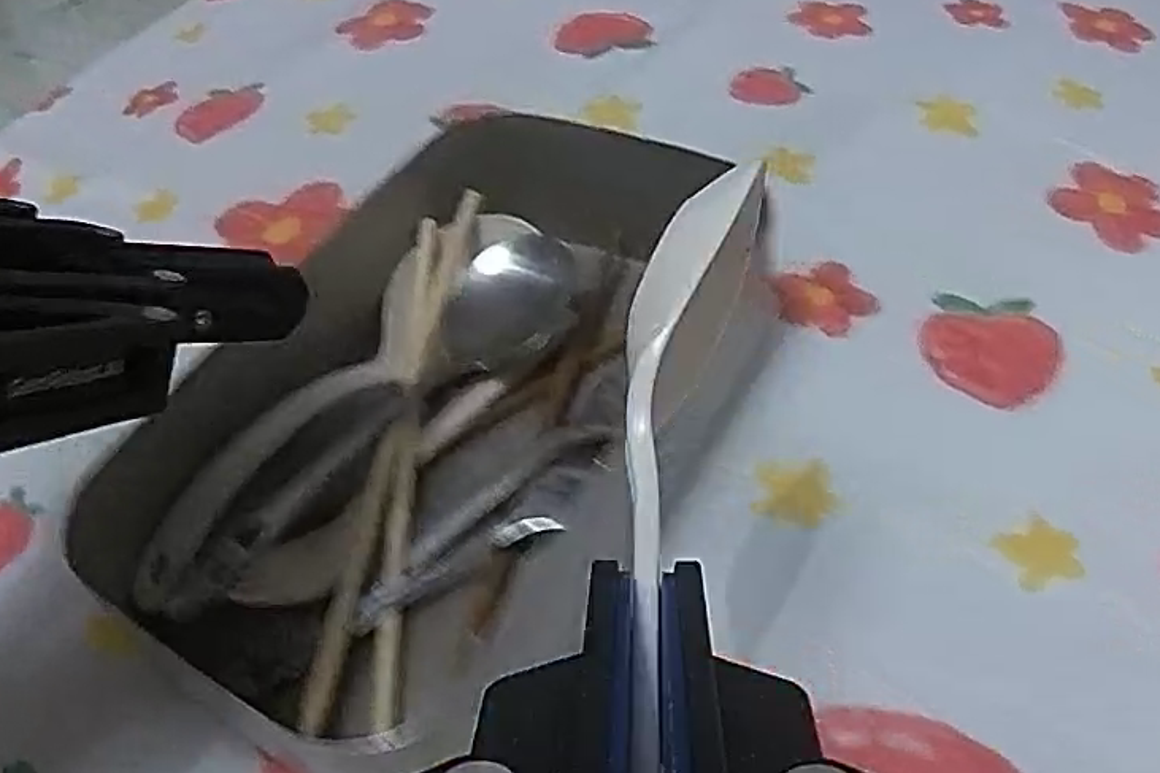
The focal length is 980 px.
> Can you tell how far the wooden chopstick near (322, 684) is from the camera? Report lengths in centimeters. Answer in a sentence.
The scene depth at the wooden chopstick near (322, 684) is 23.5 cm.
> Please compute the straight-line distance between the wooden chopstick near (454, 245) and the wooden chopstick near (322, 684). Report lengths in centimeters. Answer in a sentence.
Measured point to point, the wooden chopstick near (454, 245) and the wooden chopstick near (322, 684) are 15.1 cm apart.
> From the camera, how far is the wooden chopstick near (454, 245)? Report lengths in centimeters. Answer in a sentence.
The distance from the camera to the wooden chopstick near (454, 245) is 32.1 cm.
